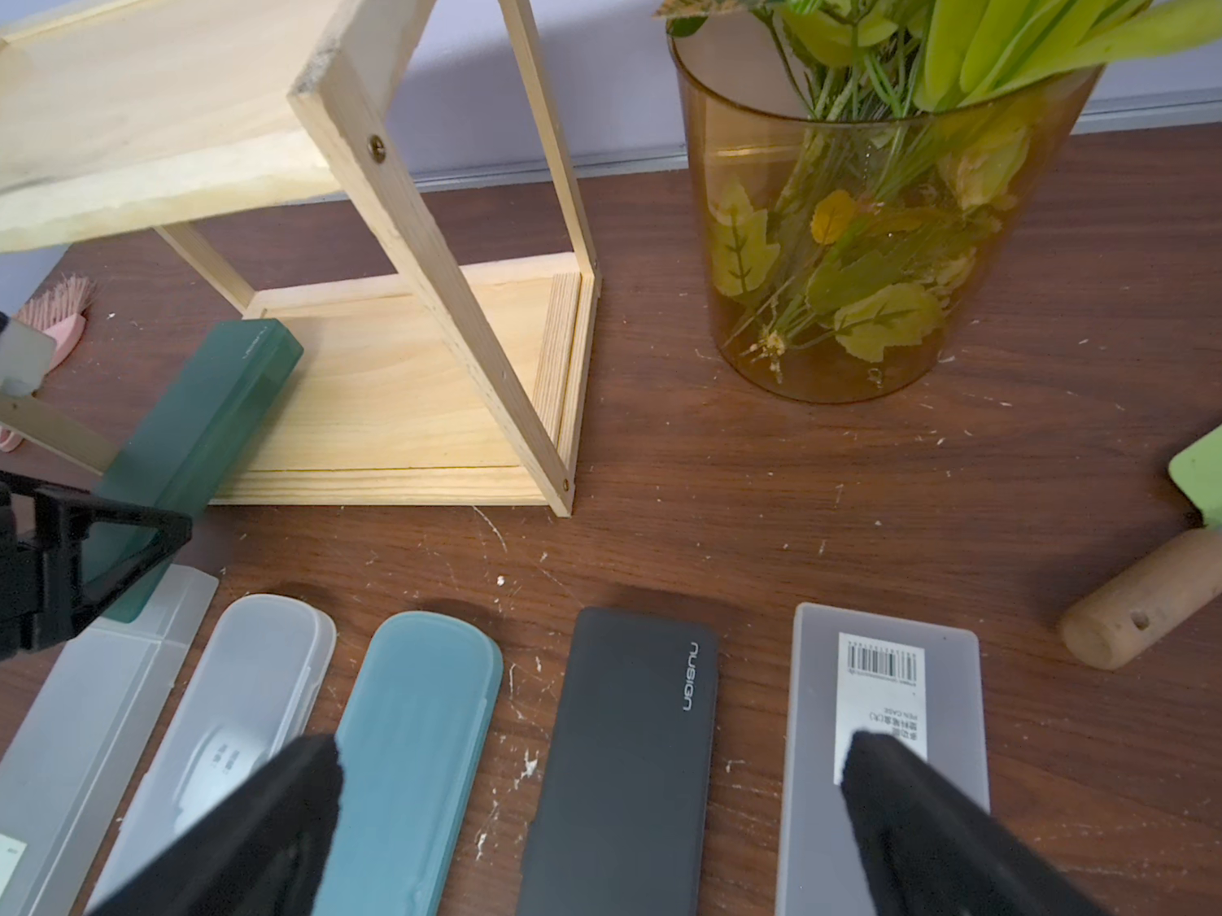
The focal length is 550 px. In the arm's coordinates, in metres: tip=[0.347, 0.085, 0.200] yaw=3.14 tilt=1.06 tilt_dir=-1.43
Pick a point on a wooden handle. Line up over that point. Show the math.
Wooden handle: pixel (1117, 621)
Where the gripper would land: (668, 811)
Gap right in the image ~ 0.177 m
Gap up in the image ~ 0.056 m
Image right, in the arm's axes = (cos(yaw), sin(yaw)) = (cos(3.14), sin(3.14)) = (-1.000, 0.002)
Image up, in the arm's axes = (-sin(yaw), cos(yaw)) = (-0.002, -1.000)
Move = gap right * image right + gap up * image up = 0.177 * (-1.000, 0.002) + 0.056 * (-0.002, -1.000) = (-0.177, -0.056) m
New position = tip + move = (0.347, 0.085) + (-0.177, -0.056) = (0.170, 0.029) m
Length of the move = sqrt((-0.177)**2 + (-0.056)**2) = 0.186 m
Lined up before the move (within 0.02 m)? 0.186 >= 0.02, so no
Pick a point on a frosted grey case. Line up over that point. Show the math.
Frosted grey case: pixel (824, 906)
Where the gripper would land: (668, 811)
Gap right in the image ~ 0.053 m
Gap up in the image ~ -0.028 m
Image right, in the arm's axes = (cos(yaw), sin(yaw)) = (cos(3.14), sin(3.14)) = (-1.000, 0.002)
Image up, in the arm's axes = (-sin(yaw), cos(yaw)) = (-0.002, -1.000)
Move = gap right * image right + gap up * image up = 0.053 * (-1.000, 0.002) + (-0.028) * (-0.002, -1.000) = (-0.053, 0.028) m
New position = tip + move = (0.347, 0.085) + (-0.053, 0.028) = (0.294, 0.113) m
Length of the move = sqrt((-0.053)**2 + 0.028**2) = 0.060 m
Lined up before the move (within 0.02 m)? 0.060 >= 0.02, so no
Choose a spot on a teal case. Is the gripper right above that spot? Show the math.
Teal case: pixel (423, 700)
Where the gripper would land: (668, 811)
Gap right in the image ~ -0.122 m
Gap up in the image ~ 0.047 m
Image right, in the arm's axes = (cos(yaw), sin(yaw)) = (cos(3.14), sin(3.14)) = (-1.000, 0.002)
Image up, in the arm's axes = (-sin(yaw), cos(yaw)) = (-0.002, -1.000)
Move = gap right * image right + gap up * image up = -0.122 * (-1.000, 0.002) + 0.047 * (-0.002, -1.000) = (0.122, -0.047) m
New position = tip + move = (0.347, 0.085) + (0.122, -0.047) = (0.469, 0.038) m
Length of the move = sqrt(0.122**2 + (-0.047)**2) = 0.131 m
Lined up (within 0.02 m)? 0.131 >= 0.02, so no
